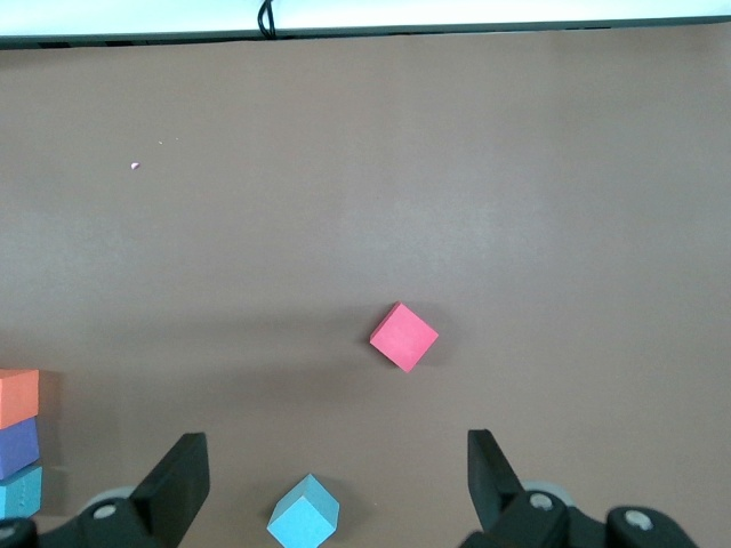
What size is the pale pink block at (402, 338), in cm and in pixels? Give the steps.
Actual size ~ 6.1 cm
Endpoints: (387, 357), (419, 317)
Size in pixels = sqrt((419 - 387)**2 + (357 - 317)**2) = 51 px
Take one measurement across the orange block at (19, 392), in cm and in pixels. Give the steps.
Actual size ~ 6.5 cm
Endpoints: (19, 370), (19, 421)
Size in pixels = 421 - 370 = 51 px
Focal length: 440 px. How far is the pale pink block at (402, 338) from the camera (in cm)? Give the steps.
Distance from the camera = focal length * actual size / size in pixels = 440 * 6.1 / 51 = 52.6 cm
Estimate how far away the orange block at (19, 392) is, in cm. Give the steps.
Distance from the camera = focal length * actual size / size in pixels = 440 * 6.5 / 51 = 56.1 cm
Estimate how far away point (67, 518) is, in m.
0.592
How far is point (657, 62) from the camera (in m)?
0.571
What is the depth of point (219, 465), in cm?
58.6
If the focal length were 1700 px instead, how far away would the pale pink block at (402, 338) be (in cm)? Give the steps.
Distance from the camera = focal length * actual size / size in pixels = 1700 * 6.1 / 51 = 203.3 cm
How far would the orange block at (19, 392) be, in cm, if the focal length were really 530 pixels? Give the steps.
Distance from the camera = focal length * actual size / size in pixels = 530 * 6.5 / 51 = 67.5 cm
